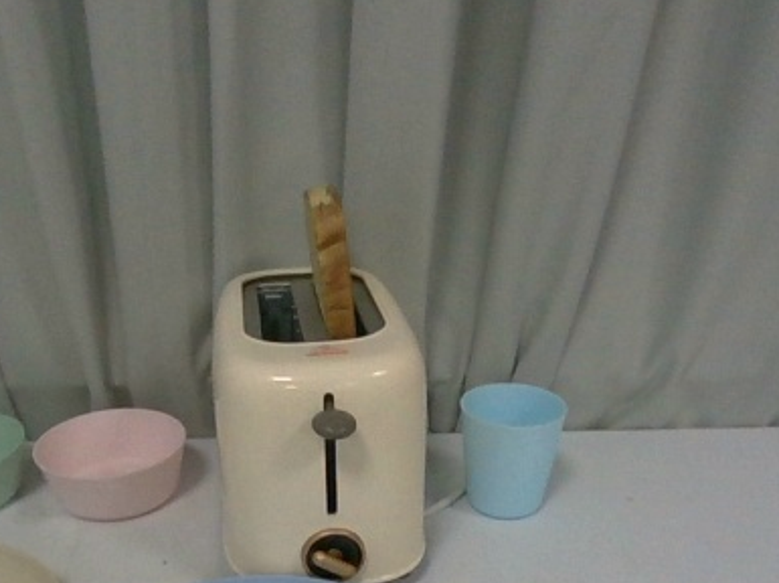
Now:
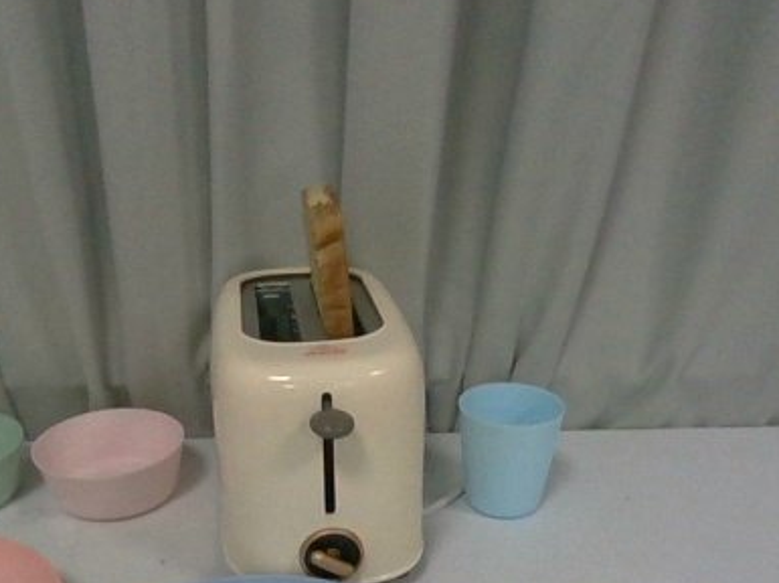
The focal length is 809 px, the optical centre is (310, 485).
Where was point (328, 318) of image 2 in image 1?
[330, 319]
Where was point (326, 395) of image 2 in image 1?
[328, 396]
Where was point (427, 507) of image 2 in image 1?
[429, 507]
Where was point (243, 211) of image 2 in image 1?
[245, 211]
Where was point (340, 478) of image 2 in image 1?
[342, 479]
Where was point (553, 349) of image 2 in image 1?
[554, 349]
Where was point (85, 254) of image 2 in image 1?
[87, 254]
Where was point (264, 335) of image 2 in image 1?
[265, 335]
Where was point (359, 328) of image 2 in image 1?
[361, 329]
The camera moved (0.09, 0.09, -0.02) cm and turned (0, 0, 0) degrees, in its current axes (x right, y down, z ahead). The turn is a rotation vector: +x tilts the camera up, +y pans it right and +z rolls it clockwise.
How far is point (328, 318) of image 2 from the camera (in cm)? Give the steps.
In image 1: (330, 319)
Lens distortion: small
Without the rotation = (330, 319) rotated by (0, 0, 0) degrees = (330, 319)
Disparity in x = 330 - 328 = 2 px, too small to triangulate
Depth by eye ≈ 51.1 cm
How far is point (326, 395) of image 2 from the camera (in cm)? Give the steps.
In image 1: (328, 396)
Lens distortion: small
Without the rotation = (328, 396) rotated by (0, 0, 0) degrees = (328, 396)
Disparity in x = 328 - 326 = 2 px, too small to triangulate
Depth by eye ≈ 45.4 cm
